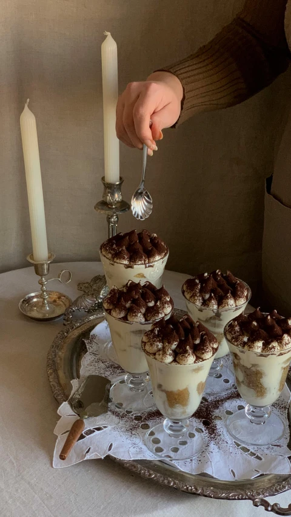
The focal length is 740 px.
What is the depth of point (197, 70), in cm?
90.8
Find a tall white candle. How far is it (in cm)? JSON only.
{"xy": [33, 183], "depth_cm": 90.7}
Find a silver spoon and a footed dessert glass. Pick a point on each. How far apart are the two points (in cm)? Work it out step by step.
Silver spoon: pixel (142, 194), depth ~ 90.3 cm
Footed dessert glass: pixel (217, 328), depth ~ 82.7 cm
Difference in the image plane ~ 17.7 cm
Depth difference = 90.3 - 82.7 = 7.6 cm
Distance = sqrt(difference in the image plane**2 + depth difference**2) = sqrt(17.7**2 + 7.6**2) = 19.3 cm
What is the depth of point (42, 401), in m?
0.799
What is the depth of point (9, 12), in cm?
99.5
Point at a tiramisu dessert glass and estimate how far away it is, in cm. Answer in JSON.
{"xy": [178, 383], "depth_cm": 73.1}
